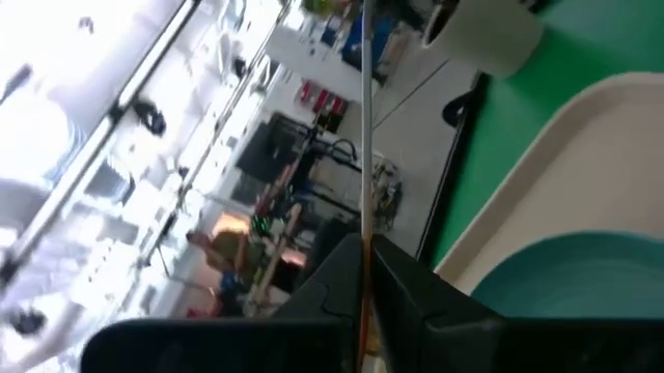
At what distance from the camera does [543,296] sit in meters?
0.302

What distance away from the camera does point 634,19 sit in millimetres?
406

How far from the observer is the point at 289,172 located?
150.00 inches

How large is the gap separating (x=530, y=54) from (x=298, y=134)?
345.3 cm

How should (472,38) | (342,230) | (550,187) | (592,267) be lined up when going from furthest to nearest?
(342,230) → (472,38) → (550,187) → (592,267)

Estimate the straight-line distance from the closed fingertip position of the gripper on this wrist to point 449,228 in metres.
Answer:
0.452

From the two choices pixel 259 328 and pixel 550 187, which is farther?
pixel 550 187

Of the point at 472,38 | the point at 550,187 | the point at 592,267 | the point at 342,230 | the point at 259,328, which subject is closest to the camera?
the point at 259,328

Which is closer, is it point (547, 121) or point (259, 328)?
point (259, 328)

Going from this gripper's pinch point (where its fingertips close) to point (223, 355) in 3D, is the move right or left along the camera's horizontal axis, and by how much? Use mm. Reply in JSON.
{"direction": "left", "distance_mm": 22}

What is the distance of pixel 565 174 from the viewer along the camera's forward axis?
1.218 ft

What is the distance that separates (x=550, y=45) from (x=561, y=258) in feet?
1.353

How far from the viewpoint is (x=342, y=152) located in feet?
13.340

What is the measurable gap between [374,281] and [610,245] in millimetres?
243

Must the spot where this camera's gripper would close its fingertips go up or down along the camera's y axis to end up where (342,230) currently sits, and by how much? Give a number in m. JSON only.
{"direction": "down", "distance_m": 0.356}

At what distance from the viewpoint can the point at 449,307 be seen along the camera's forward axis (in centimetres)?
6.1

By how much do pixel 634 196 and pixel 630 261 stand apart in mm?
91

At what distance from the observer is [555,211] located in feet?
1.171

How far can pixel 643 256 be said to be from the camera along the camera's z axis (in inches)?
8.78

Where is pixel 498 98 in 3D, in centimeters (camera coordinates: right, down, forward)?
(29.1, -16.2, 59.5)

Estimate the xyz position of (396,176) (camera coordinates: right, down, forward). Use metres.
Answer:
(0.689, -0.147, 3.755)

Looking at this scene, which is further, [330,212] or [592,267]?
[330,212]

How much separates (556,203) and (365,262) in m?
0.357

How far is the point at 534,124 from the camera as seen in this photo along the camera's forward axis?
0.469m

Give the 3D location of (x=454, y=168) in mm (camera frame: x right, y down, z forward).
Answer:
(217, -39, 608)

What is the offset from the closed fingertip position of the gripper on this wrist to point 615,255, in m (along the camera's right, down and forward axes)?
(0.194, 0.029, 0.132)

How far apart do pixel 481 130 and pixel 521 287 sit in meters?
0.350
